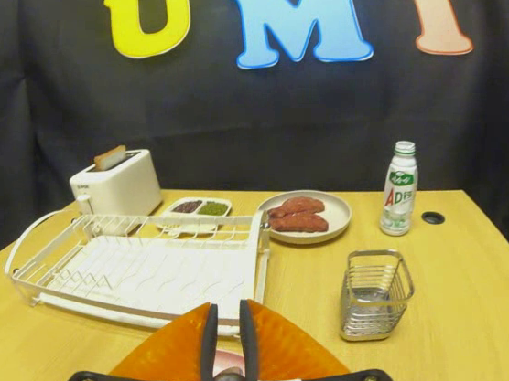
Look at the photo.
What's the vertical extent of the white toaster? 164mm
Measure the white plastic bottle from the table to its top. 187mm
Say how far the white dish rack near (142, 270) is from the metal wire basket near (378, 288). 373mm
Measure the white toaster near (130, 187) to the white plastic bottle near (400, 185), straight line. 545mm
